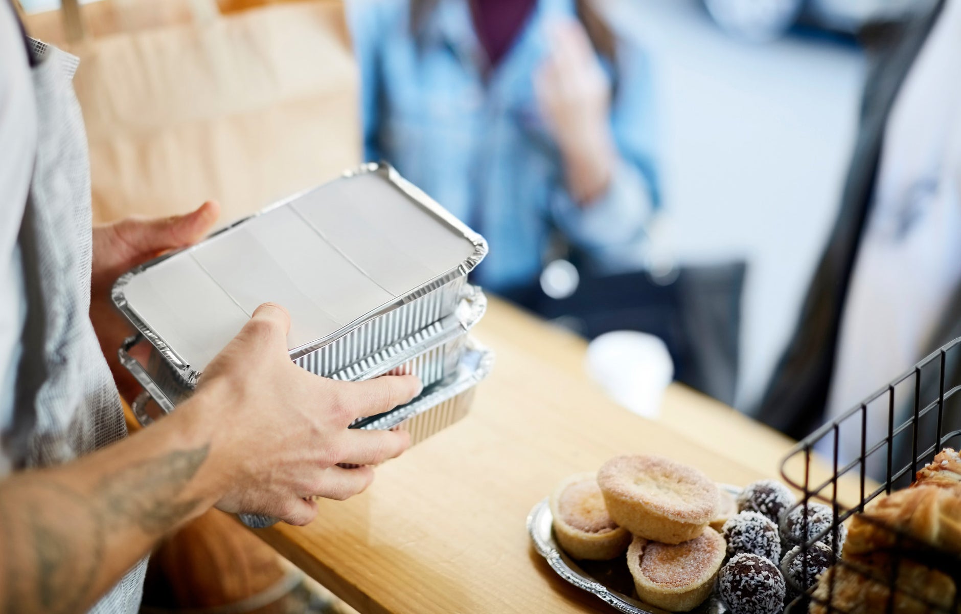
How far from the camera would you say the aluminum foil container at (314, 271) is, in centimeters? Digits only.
72.5

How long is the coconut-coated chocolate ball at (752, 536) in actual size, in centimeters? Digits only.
3.5

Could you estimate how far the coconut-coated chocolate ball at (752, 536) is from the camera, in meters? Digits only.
0.679

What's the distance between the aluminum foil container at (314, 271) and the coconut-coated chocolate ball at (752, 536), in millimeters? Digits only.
300

